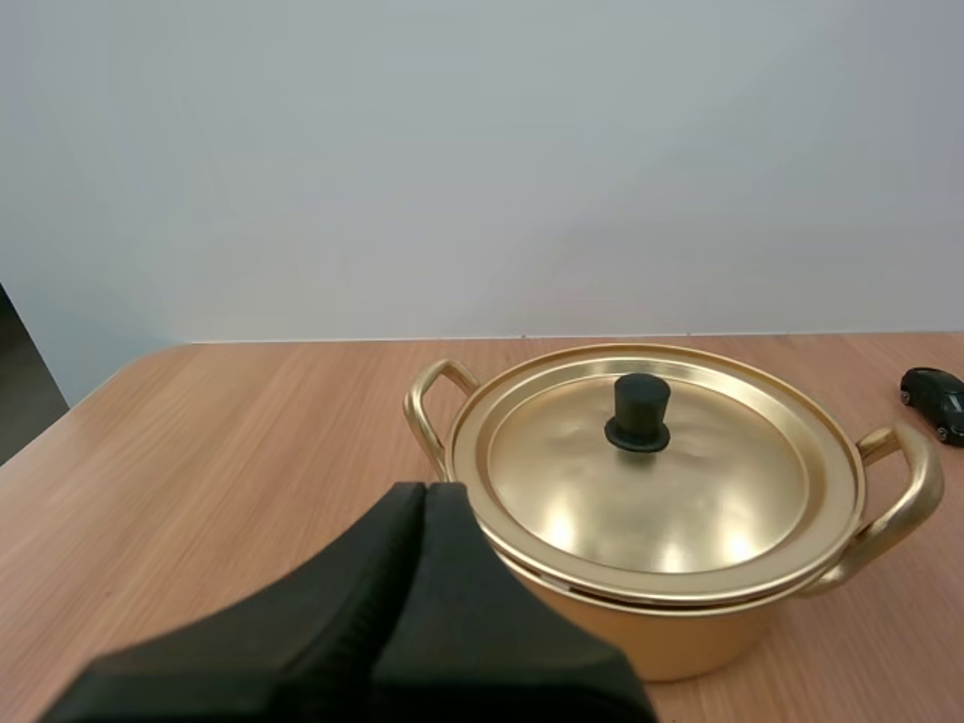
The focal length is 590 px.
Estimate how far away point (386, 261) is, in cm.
46.9
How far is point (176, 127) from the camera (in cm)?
42.4
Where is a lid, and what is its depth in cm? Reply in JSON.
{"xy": [640, 473], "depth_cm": 22.7}
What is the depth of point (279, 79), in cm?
40.3
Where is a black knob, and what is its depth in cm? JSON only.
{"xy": [637, 430], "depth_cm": 23.7}
